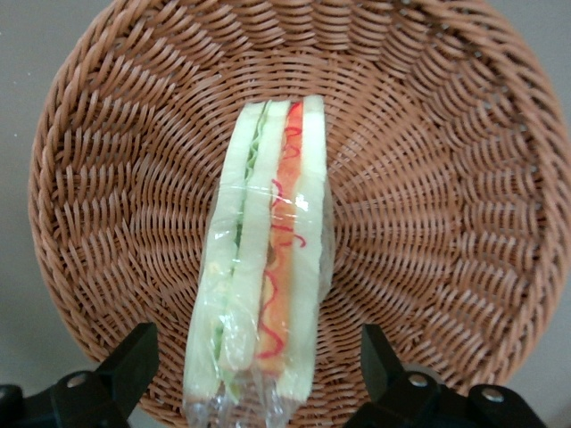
- the sandwich at <267, 267> camera distance: 0.142 metres
- depth at point <189, 209>: 0.231 metres
- closest between point <368, 78> and point <287, 362>: point <287, 362>
- point <335, 391> camera depth: 0.238 metres
